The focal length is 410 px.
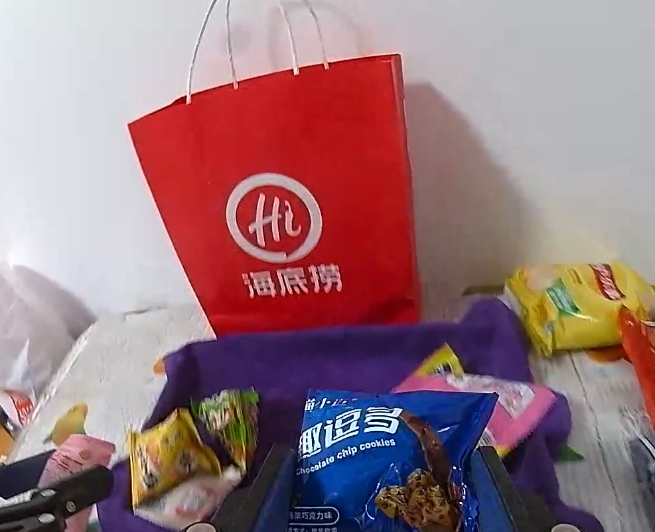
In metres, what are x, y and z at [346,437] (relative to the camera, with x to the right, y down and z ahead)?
(0.005, 0.048, 0.108)

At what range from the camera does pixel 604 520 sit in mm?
199

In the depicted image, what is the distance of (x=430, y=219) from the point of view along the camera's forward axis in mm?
458

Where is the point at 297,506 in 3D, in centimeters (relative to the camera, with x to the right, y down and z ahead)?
(-1.0, 6.6, 9.9)

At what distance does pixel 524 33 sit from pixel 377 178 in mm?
232

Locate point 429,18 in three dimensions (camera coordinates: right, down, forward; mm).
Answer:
(89, -254, 348)

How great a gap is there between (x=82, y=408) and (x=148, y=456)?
0.23 m

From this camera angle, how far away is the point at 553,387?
32.1cm

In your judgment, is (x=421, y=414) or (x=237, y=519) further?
(x=421, y=414)

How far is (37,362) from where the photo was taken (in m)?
0.52

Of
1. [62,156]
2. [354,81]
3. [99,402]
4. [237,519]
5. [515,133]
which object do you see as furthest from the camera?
[62,156]

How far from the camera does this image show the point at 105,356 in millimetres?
502

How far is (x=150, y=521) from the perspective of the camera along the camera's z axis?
24.3 cm

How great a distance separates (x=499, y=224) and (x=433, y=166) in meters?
0.10

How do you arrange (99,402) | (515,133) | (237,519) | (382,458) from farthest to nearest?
1. (99,402)
2. (515,133)
3. (382,458)
4. (237,519)

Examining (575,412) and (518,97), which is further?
(518,97)

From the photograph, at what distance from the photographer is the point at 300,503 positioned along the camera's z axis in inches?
3.91

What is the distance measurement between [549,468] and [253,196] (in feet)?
1.02

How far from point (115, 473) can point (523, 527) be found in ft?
1.09

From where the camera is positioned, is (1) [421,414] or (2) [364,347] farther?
(2) [364,347]

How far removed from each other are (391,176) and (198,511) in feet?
0.95

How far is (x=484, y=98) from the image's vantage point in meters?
0.38

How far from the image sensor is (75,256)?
56.5cm
